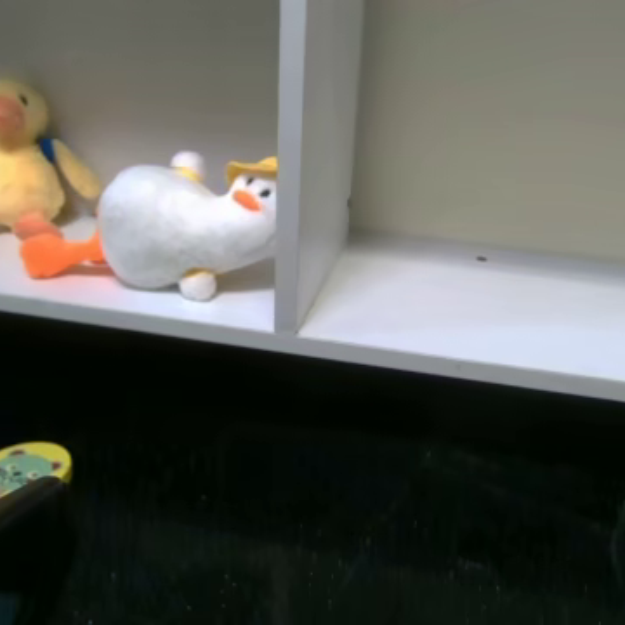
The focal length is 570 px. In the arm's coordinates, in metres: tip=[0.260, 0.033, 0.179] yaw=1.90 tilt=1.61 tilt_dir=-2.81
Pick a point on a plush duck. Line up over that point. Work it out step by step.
Plush duck: at (181, 235)
Where the gripper would land: below the image
Offset right in the image ≈ -0.101 m
Offset up in the image ≈ 0.247 m
Image right, in the arm's axes = (cos(yaw), sin(yaw)) = (cos(1.90), sin(1.90)) = (-0.323, 0.946)
Image up, in the arm's axes = (-sin(yaw), cos(yaw)) = (-0.946, -0.323)
Move = offset right * image right + offset up * image up = -0.101 * (-0.323, 0.946) + 0.247 * (-0.946, -0.323) = (-0.201, -0.175) m
Goal = tip + move = (0.260, 0.033) + (-0.201, -0.175) = (0.059, -0.142) m
Length of the move = sqrt((-0.201)^2 + (-0.175)^2) = 0.267 m
Lined up before the move (within 0.02 m)? 0.267 >= 0.02, so no
